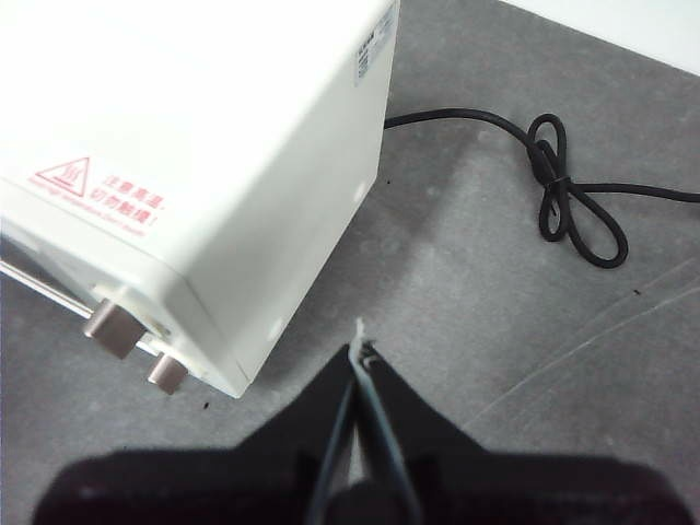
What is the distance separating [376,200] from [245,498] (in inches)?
15.20

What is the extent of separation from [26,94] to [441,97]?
373 mm

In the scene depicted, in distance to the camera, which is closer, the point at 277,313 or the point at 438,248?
the point at 277,313

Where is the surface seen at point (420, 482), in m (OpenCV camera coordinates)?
(0.008, 0.029, 0.065)

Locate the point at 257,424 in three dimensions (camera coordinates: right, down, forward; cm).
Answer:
(-7.0, 11.3, 34.1)

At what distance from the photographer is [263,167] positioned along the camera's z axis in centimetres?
19.4

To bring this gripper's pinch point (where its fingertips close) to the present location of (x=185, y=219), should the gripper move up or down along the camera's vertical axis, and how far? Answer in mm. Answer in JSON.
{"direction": "up", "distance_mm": 41}

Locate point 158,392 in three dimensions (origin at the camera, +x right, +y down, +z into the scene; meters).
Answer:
(-0.140, 0.092, 0.347)

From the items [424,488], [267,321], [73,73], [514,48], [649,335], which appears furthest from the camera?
[514,48]

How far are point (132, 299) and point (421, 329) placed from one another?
0.239 m

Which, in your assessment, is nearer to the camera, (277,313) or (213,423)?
(277,313)

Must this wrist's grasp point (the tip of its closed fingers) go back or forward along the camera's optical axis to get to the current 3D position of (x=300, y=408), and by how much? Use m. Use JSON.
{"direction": "back", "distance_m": 0.041}

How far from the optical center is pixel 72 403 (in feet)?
1.112

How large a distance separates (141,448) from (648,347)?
376 millimetres

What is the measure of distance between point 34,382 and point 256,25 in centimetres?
28.7

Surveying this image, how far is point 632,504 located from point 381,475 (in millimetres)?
50

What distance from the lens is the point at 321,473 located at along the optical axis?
0.075 m

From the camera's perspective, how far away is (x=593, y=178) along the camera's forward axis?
0.454 m

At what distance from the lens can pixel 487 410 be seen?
13.92 inches

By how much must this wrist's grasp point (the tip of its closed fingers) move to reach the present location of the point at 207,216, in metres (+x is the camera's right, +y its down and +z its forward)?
(-0.055, -0.042, 0.046)

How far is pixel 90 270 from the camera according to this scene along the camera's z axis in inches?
7.02

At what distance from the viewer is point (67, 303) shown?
0.342 meters

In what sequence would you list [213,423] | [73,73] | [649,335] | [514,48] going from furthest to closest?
[514,48]
[649,335]
[213,423]
[73,73]

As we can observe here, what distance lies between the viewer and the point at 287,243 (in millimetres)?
257

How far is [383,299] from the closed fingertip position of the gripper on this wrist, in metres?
0.255

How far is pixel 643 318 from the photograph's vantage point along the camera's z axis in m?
0.393

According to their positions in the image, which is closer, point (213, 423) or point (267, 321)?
point (267, 321)
